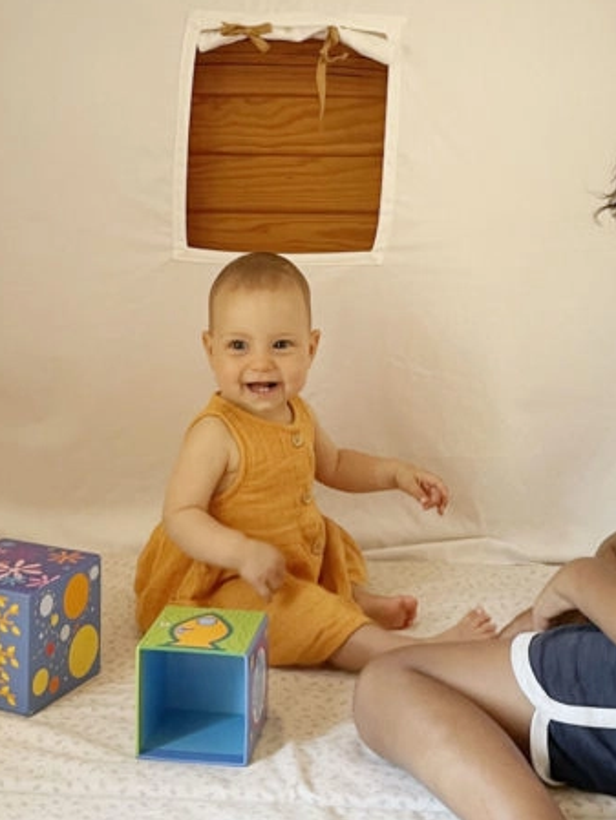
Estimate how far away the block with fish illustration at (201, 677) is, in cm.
193.7
